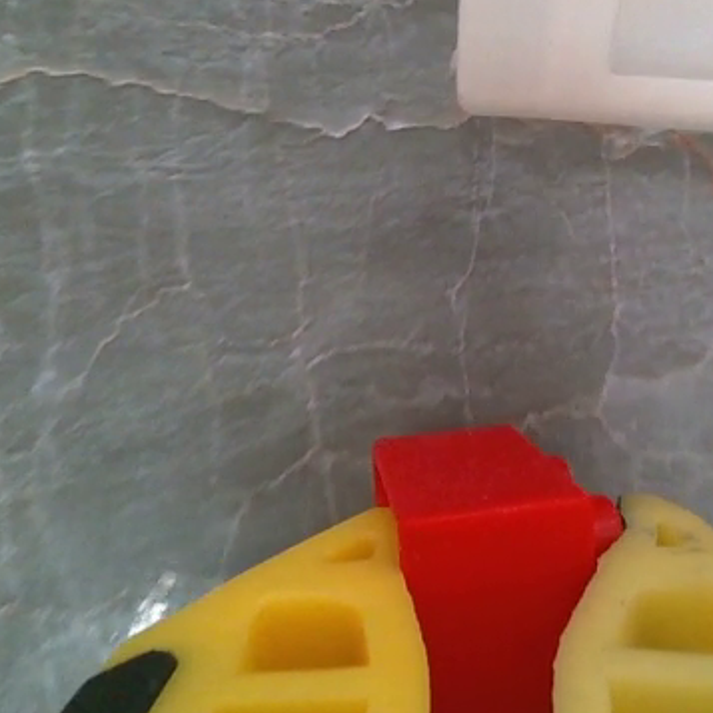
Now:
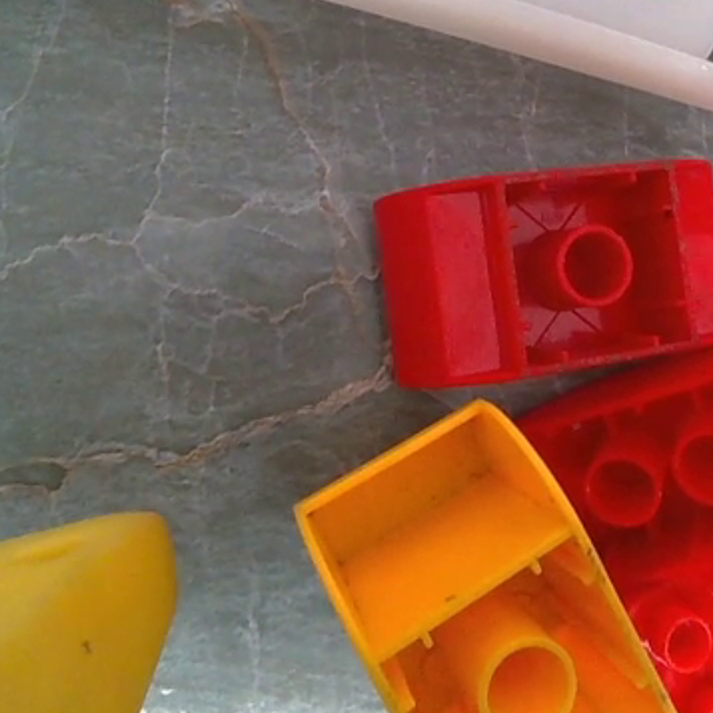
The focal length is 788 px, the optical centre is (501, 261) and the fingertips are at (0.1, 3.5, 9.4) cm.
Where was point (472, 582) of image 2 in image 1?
out of view
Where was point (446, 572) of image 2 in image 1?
out of view
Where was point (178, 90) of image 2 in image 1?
[623, 234]
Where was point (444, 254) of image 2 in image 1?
out of view
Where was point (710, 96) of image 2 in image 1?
out of view
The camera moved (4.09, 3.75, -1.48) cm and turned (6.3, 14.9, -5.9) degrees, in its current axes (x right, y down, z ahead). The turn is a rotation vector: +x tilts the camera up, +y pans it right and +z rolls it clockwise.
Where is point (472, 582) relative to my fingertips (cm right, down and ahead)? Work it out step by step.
Match in image 1: out of view, so can't triangulate
Estimated depth ≈ 9.8 cm
Right of the camera = (x - centre x) × depth / focal length = (472 - 501) × 9.8 / 788 = -0.4 cm
Down from the camera = (y - centre y) × depth / focal length = (582 - 261) × 9.8 / 788 = 4.0 cm
Offset = (right, down, depth) - fingertips = (-0.4, 4.0, 9.8) - (0.1, 3.5, 9.4) = (-0.5, 0.5, 0.4) cm
Is that point where the fingertips would close? yes
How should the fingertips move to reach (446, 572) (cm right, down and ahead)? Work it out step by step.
Match in image 1: out of view, so can't triangulate
Estimated depth ≈ 10.1 cm
Right of the camera = (x - centre x) × depth / focal length = (446 - 501) × 10.1 / 788 = -0.7 cm
Down from the camera = (y - centre y) × depth / focal length = (572 - 261) × 10.1 / 788 = 4.0 cm
Offset = (right, down, depth) - fingertips = (-0.7, 4.0, 10.1) - (0.1, 3.5, 9.4) = (-0.8, 0.5, 0.7) cm
Is that point where the fingertips would close? yes
